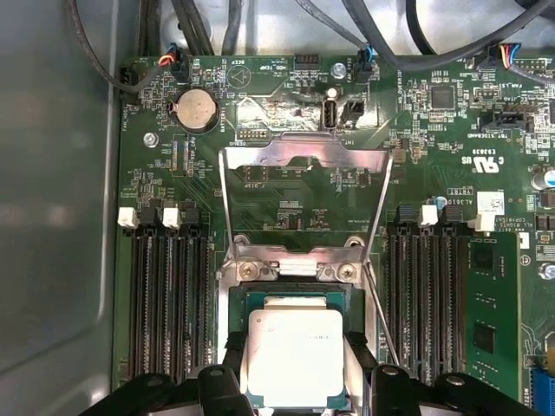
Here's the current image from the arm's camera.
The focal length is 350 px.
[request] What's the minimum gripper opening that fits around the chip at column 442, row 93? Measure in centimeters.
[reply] 1.1
